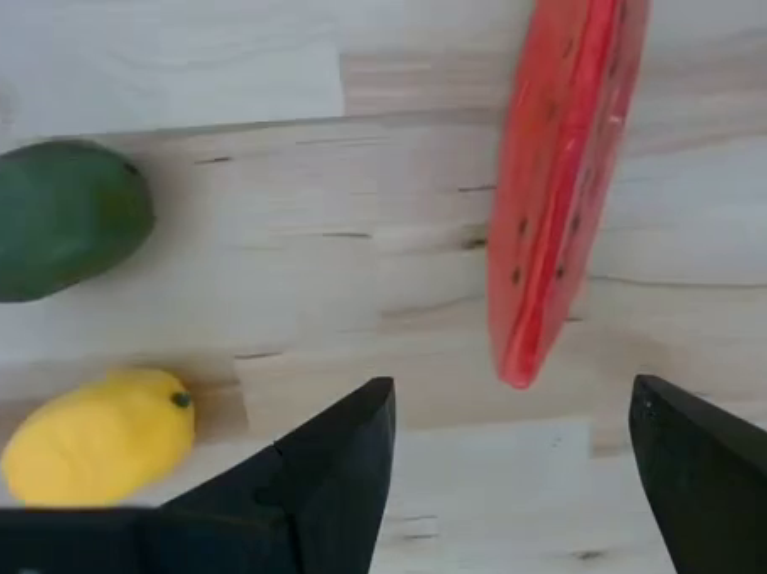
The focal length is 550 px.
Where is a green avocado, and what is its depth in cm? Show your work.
Pixel: (36, 218)
Opposite edges: (13, 152), (55, 293)
Apparent size = √((55 - 13)² + (293 - 152)²) = 147 px
Actual size ≈ 4.8 cm
Distance = focal length × actual size / apparent size = 550 × 4.8 / 147 = 18.0 cm
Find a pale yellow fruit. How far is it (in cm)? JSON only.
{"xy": [103, 439], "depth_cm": 18.9}
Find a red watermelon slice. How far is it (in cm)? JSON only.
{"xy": [576, 81], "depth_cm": 14.3}
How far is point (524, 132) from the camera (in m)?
0.17
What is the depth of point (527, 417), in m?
0.24
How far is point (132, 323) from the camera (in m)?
0.22
